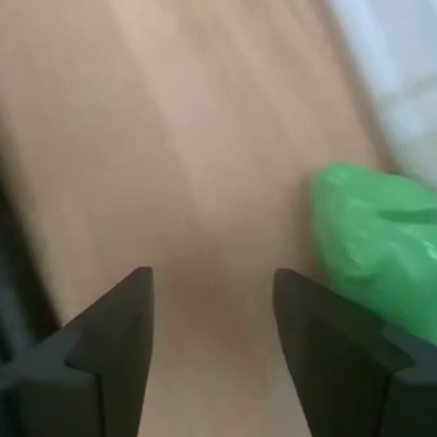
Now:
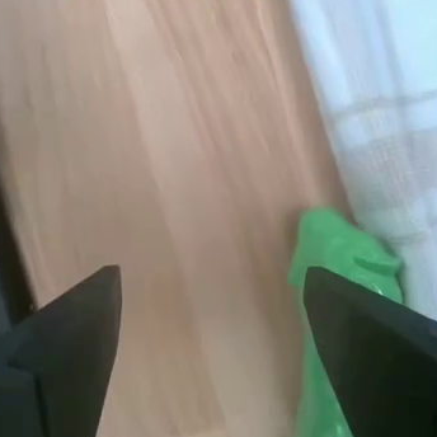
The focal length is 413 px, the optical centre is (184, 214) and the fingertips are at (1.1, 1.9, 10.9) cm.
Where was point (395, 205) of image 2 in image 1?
out of view
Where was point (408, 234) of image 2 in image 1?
out of view
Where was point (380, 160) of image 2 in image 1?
out of view
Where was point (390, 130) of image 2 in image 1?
out of view
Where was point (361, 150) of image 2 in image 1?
[418, 140]
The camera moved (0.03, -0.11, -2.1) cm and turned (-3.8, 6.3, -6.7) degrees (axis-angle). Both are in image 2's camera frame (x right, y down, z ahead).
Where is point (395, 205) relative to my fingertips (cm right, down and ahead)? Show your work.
Same point in image 1: out of view, so can't triangulate
Depth by eye ≈ 12.1 cm
Right of the camera = (x - centre x) * depth / focal length = (395 - 184) * 12.1 / 413 = 6.2 cm
Down from the camera = (y - centre y) * depth / focal length = (205 - 214) * 12.1 / 413 = -0.3 cm
Offset = (right, down, depth) - fingertips = (6.2, -0.3, 12.1) - (1.1, 1.9, 10.9) = (5.1, -2.2, 1.2) cm
Is that point where the fingertips would close? no
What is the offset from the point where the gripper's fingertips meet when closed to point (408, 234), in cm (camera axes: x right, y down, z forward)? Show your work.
Same point in image 1: out of view, so can't triangulate
Depth by eye ≈ 12.1 cm
Right of the camera = (x - centre x) * depth / focal length = (408 - 184) * 12.1 / 413 = 6.6 cm
Down from the camera = (y - centre y) * depth / focal length = (234 - 214) * 12.1 / 413 = 0.6 cm
Offset = (right, down, depth) - fingertips = (6.6, 0.6, 12.1) - (1.1, 1.9, 10.9) = (5.5, -1.3, 1.2) cm
Is that point where the fingertips would close? no
